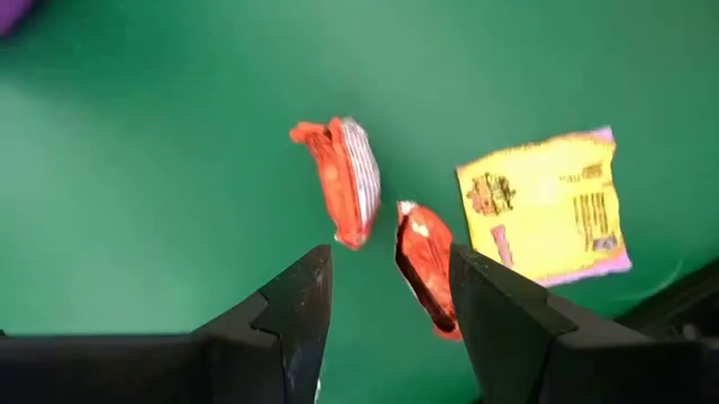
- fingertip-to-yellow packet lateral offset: 3.3 inches right
